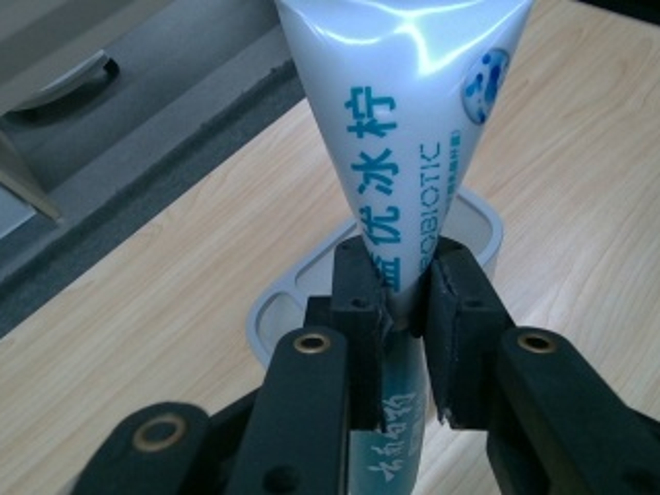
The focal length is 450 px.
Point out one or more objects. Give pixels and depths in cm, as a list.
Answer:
- tube (411, 133): 6.7 cm

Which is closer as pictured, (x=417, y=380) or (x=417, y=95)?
(x=417, y=95)

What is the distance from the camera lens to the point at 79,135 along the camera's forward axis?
1647mm

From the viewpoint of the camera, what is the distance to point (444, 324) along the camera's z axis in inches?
3.23

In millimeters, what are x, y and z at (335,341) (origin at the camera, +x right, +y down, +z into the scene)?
(1, 15, 73)

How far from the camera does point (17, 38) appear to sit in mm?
1131

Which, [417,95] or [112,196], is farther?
[112,196]

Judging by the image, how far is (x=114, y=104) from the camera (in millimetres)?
1695

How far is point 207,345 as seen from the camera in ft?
1.244

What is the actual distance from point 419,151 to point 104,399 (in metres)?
0.393

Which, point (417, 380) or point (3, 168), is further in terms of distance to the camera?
point (3, 168)

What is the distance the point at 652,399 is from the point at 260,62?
159.8cm

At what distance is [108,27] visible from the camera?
123.5 cm

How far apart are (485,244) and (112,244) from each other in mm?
1328

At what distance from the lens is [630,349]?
29.7 centimetres

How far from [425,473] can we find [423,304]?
0.241 meters

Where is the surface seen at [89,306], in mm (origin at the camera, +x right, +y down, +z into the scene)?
(-225, 55, 431)

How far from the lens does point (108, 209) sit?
4.688 ft
